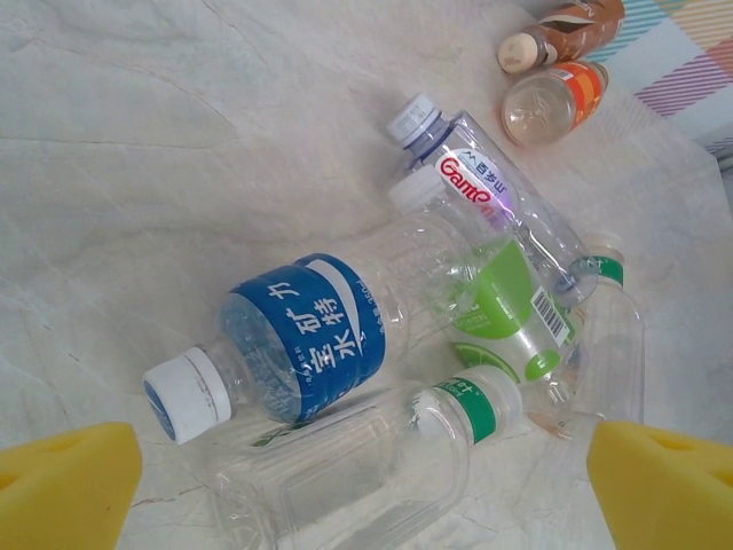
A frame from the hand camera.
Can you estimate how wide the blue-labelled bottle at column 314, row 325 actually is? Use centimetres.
6 centimetres
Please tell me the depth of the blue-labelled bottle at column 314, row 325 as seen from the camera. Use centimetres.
17 centimetres
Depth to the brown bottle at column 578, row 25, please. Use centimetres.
42 centimetres
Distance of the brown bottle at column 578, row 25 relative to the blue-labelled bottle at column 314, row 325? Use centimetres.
42 centimetres
